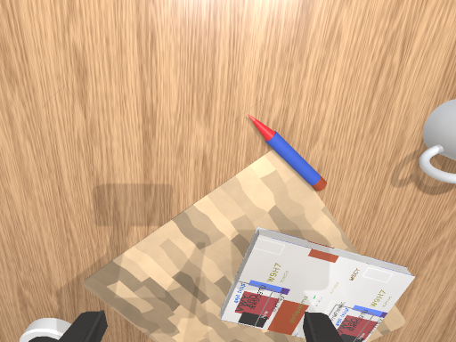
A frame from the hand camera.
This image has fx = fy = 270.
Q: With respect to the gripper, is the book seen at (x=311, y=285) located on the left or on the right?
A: right
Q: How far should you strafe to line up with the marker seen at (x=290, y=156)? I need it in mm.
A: Best guess: 82 millimetres to the right.
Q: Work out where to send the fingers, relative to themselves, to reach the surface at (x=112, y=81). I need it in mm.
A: Approximately 123 millimetres to the left, 73 millimetres up and 240 millimetres forward.
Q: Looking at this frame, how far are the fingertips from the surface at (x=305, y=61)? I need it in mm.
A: It measures 281 millimetres.
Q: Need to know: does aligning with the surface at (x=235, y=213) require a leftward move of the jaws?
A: no
